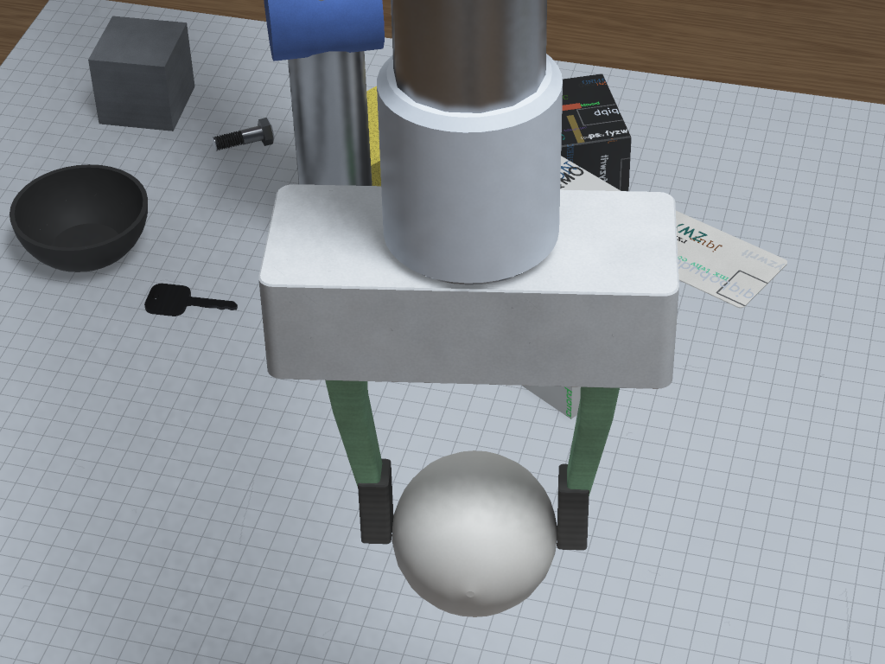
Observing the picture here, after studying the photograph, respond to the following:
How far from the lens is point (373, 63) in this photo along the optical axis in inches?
54.67

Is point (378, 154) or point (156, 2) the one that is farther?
point (156, 2)

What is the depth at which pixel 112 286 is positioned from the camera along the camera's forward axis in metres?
1.221

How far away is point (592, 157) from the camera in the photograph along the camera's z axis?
1193mm

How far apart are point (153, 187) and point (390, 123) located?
0.743 meters

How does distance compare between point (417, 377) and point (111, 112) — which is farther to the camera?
point (111, 112)

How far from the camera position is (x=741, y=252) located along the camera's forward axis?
1230 millimetres

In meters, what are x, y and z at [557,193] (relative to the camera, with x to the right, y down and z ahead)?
(0.034, -0.041, 0.592)

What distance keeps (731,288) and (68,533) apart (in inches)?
16.40

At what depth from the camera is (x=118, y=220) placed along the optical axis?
1.255 meters

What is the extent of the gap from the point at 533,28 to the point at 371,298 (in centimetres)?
9.7

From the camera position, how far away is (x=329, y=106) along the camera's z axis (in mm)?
1132

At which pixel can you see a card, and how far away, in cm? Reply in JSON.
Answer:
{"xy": [722, 262], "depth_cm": 122.3}

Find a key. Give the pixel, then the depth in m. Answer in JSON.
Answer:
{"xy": [179, 300], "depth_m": 1.205}

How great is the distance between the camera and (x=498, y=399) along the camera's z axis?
1.141 metres

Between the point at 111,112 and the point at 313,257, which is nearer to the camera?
the point at 313,257

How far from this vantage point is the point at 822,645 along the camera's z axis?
3.299 ft

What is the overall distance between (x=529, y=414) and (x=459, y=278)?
547 mm

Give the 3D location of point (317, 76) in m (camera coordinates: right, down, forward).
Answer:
(-0.069, -0.142, 1.119)
